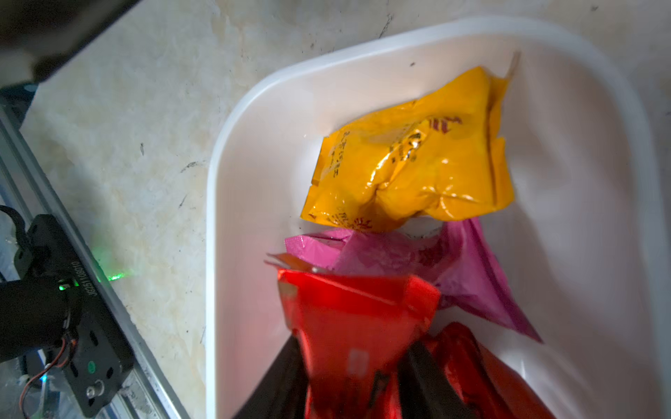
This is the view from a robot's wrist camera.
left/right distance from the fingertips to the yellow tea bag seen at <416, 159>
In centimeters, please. For the yellow tea bag seen at <416, 159>: 3.0 centimeters to the right.
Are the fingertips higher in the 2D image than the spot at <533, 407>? Yes.
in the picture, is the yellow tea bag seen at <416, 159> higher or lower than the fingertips In the picture, the yellow tea bag seen at <416, 159> appears higher than the fingertips.
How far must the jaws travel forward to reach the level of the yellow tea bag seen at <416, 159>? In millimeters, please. Still 29 millimeters.
